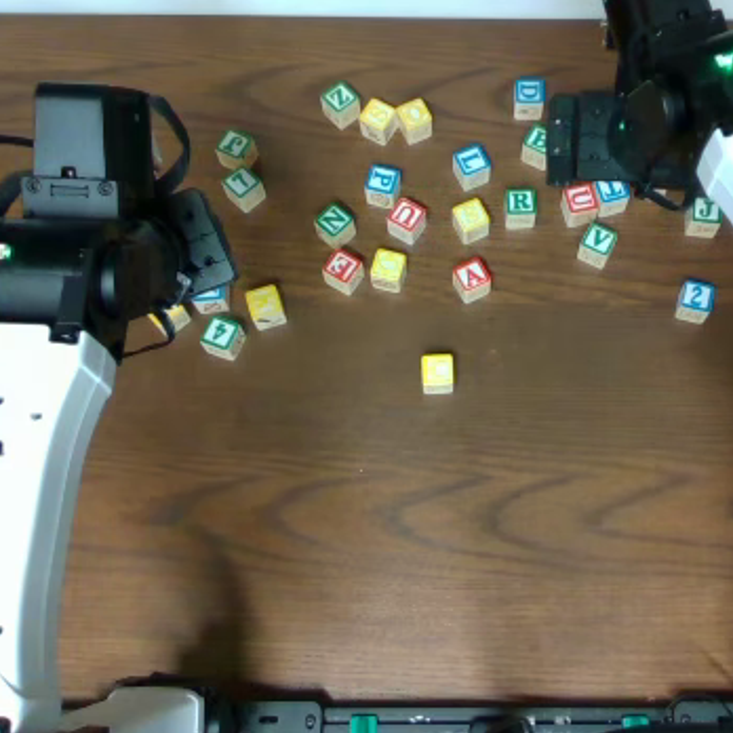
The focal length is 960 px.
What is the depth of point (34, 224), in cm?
46.2
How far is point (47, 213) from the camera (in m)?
0.50
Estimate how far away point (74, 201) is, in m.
0.50
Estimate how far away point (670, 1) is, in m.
0.58
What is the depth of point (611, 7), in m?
0.62
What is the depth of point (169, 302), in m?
0.64
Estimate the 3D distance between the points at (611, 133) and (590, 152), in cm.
2.2
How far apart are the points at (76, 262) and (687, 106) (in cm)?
33.3
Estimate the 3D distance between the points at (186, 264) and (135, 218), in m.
0.05
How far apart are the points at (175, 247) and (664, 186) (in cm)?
35.8
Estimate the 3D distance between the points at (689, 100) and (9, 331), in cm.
37.0
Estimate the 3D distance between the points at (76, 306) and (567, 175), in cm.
40.9
